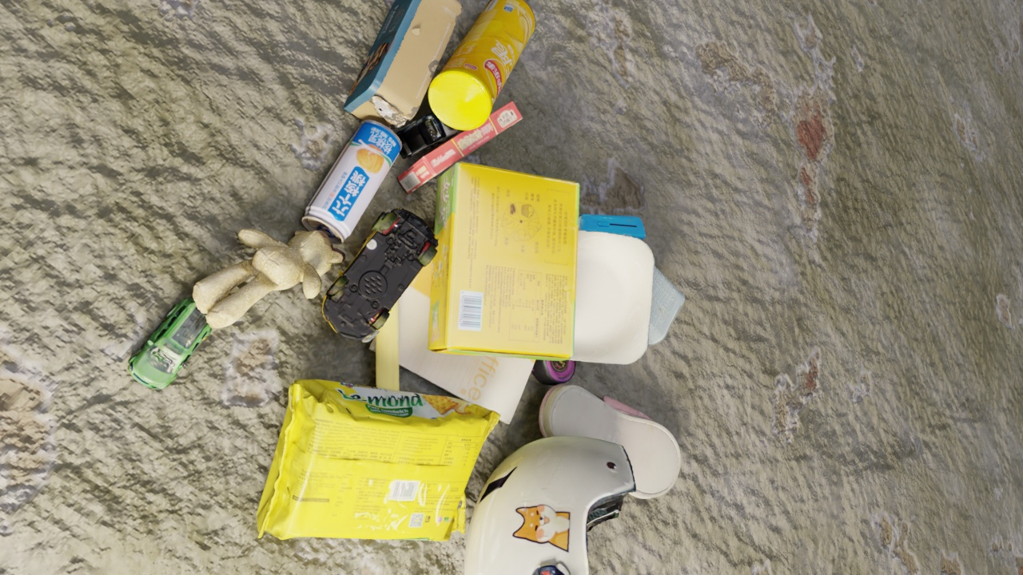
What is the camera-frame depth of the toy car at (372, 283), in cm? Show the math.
Edge pixels: (419, 217), (338, 333)
Actual size across the line of sight ≈ 14.8 cm
Size in the image = sqrt((419 - 338)^2 + (333 - 217)^2) = 141 px
Focal length ≈ 730 px
Distance = focal length * actual size / size in the image = 730 * 14.8 / 141 = 76.6 cm
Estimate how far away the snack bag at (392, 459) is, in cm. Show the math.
Edge pixels: (259, 533), (497, 415)
Actual size across the line of sight ≈ 27.5 cm
Size in the image = sqrt((497 - 259)^2 + (533 - 415)^2) = 266 px
Distance = focal length * actual size / size in the image = 730 * 27.5 / 266 = 75.5 cm
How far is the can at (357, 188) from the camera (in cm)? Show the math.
Edge pixels: (385, 125), (322, 230)
Actual size across the line of sight ≈ 13.3 cm
Size in the image = sqrt((385 - 322)^2 + (230 - 125)^2) = 122 px
Distance = focal length * actual size / size in the image = 730 * 13.3 / 122 = 79.6 cm
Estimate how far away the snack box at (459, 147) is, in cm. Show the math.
Edge pixels: (400, 185), (518, 109)
Actual size across the line of sight ≈ 16.6 cm
Size in the image = sqrt((518 - 400)^2 + (185 - 109)^2) = 140 px
Distance = focal length * actual size / size in the image = 730 * 16.6 / 140 = 86.6 cm
